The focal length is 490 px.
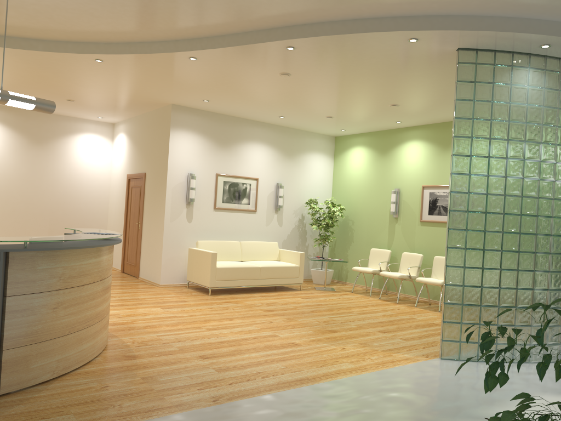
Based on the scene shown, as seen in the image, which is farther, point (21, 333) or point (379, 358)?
point (379, 358)

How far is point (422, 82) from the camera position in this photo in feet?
21.6

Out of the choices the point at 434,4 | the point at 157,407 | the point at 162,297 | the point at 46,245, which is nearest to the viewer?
the point at 157,407

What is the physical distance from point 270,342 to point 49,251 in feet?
8.75

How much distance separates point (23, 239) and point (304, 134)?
7801 millimetres

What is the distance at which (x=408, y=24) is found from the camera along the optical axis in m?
4.85

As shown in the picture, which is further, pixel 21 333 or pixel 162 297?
pixel 162 297

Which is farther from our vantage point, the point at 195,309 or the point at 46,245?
the point at 195,309

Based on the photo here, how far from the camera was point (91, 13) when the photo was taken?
209 inches

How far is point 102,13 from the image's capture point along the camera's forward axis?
5.28 meters

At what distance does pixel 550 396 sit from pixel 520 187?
2140 mm

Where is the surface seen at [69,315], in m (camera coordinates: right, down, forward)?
(-1.75, 0.87, 4.04)

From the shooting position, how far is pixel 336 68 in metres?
6.21

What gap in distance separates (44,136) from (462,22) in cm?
900

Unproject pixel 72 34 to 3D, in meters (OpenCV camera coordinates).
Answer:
(-2.56, -2.16, 5.99)

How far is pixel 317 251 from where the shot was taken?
1111cm

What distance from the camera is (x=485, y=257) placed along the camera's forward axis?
521 centimetres

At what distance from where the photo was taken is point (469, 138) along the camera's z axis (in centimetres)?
522

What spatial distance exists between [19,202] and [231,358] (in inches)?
300

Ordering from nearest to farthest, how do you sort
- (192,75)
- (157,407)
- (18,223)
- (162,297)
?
(157,407), (192,75), (162,297), (18,223)

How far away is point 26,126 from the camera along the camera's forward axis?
33.8 feet

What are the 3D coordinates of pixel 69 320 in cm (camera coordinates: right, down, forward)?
(-175, 92, 405)

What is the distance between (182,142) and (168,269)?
7.75ft
